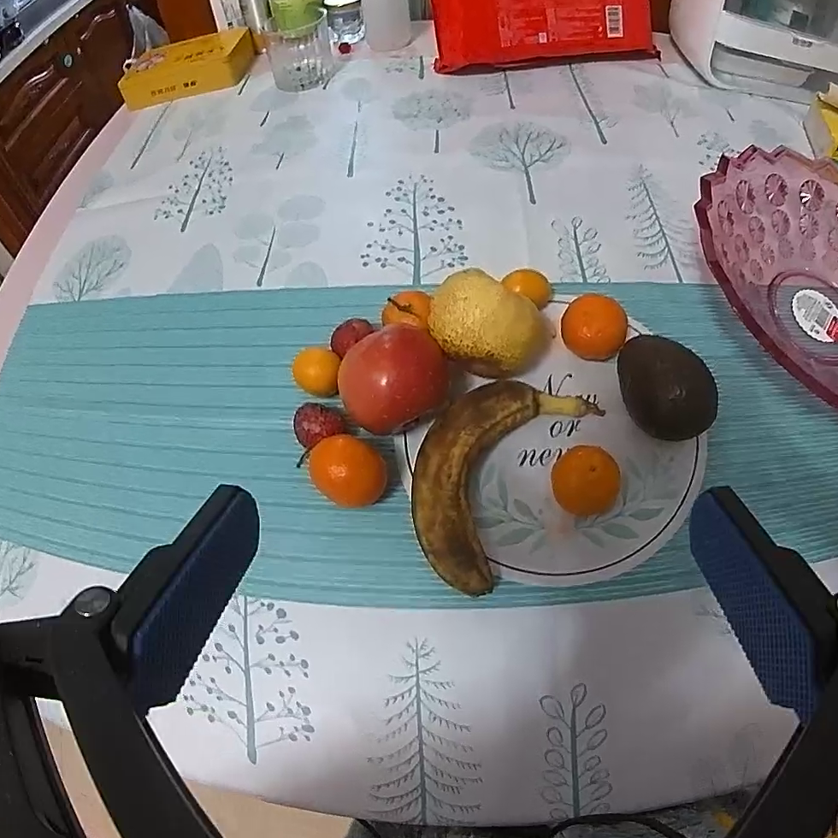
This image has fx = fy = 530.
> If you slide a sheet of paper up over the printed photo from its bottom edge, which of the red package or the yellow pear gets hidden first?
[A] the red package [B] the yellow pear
B
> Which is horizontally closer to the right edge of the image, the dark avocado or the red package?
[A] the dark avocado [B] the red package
A
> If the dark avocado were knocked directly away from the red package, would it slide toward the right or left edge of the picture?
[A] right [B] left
A
